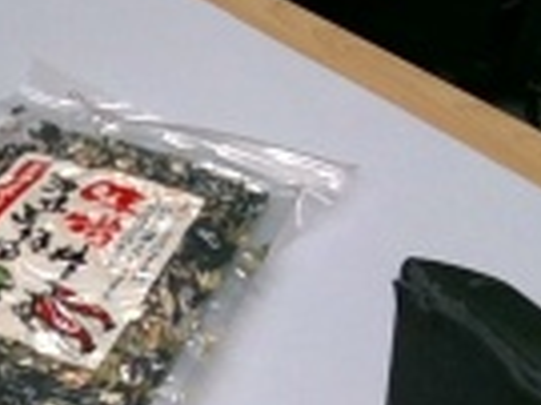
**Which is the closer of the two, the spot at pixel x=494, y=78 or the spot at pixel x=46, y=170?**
The spot at pixel x=46, y=170

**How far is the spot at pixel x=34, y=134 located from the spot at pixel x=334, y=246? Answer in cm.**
Roughly 16.7 cm

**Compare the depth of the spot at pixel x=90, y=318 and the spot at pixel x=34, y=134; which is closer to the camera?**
The spot at pixel x=90, y=318

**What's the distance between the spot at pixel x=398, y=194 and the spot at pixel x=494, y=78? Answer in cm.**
Roughly 141.8 cm

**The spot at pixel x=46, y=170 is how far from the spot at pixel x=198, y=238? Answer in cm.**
Roughly 8.9 cm

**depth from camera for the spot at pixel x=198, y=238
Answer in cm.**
Roughly 39.8 cm

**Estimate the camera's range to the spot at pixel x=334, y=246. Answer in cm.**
Roughly 42.8 cm

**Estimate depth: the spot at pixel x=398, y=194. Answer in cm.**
Roughly 46.6 cm

